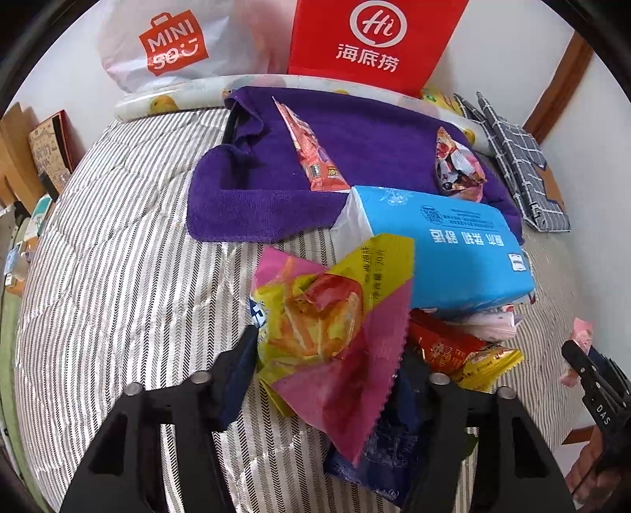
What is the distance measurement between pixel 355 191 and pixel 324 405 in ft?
0.395

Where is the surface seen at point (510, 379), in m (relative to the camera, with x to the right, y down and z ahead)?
(0.181, 0.105, 0.160)

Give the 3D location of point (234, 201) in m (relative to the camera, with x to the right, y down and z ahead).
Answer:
(-0.056, -0.044, 0.147)

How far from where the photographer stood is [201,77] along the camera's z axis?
0.739 feet

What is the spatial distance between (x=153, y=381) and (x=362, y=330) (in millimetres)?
132

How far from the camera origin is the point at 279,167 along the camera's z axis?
0.214 meters

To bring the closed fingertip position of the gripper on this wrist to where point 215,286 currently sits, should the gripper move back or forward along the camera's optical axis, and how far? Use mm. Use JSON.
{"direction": "forward", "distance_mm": 23}

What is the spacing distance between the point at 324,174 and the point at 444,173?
0.126 metres

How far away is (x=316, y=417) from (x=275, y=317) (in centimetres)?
4.7

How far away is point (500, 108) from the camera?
411 mm

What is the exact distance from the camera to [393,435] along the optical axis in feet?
0.293

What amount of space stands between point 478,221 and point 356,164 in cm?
14.0

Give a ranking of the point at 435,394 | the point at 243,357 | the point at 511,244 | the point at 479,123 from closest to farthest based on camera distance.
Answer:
the point at 435,394 < the point at 243,357 < the point at 511,244 < the point at 479,123

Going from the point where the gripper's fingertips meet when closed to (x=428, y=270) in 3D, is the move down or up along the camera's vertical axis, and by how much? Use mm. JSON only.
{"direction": "up", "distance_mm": 34}

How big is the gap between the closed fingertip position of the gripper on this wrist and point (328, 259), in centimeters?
6.6

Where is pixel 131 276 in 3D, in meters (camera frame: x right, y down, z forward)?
(-0.141, 0.006, 0.142)

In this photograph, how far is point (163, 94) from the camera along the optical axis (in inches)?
8.25

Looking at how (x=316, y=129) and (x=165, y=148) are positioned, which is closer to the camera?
(x=165, y=148)

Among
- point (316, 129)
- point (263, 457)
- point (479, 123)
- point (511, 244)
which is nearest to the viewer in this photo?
point (263, 457)

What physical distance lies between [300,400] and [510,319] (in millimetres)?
144

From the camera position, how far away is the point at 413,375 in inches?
3.07

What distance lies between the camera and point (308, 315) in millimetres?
95

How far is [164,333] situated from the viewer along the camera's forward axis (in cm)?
13.2

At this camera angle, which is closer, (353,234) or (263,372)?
(263,372)

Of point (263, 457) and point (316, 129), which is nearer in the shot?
point (263, 457)

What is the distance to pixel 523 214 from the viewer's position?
0.299 meters

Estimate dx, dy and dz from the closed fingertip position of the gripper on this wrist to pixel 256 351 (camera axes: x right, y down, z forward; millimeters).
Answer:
(-28, 2, -30)
